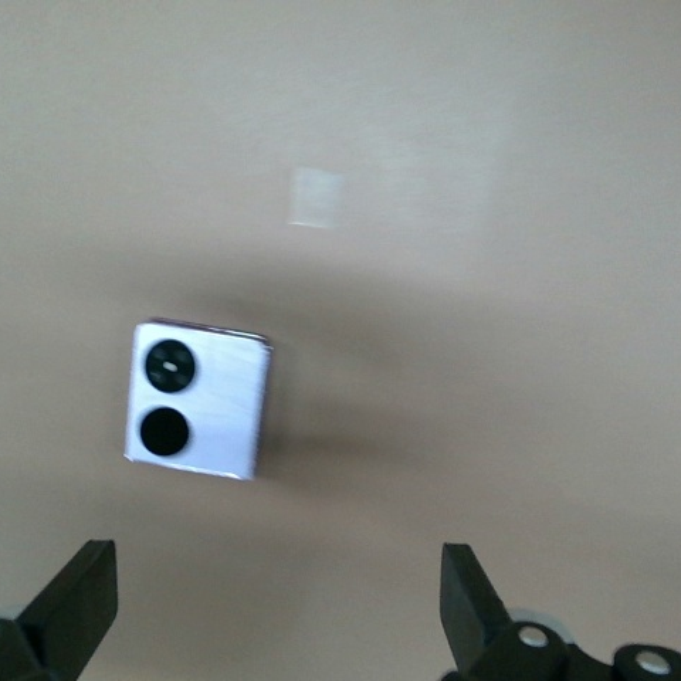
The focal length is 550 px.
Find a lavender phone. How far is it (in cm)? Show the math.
Position in the image: (199, 400)
Opposite edges: (184, 470), (205, 327)
Apparent span = sqrt((205 - 184)**2 + (470 - 327)**2) = 145 px
Actual span ~ 8.6 cm
Distance = focal length * actual span / apparent span = 550 * 8.6 / 145 = 32.6 cm
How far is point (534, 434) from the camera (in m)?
0.321
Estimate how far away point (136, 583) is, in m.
0.358
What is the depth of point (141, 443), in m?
0.319
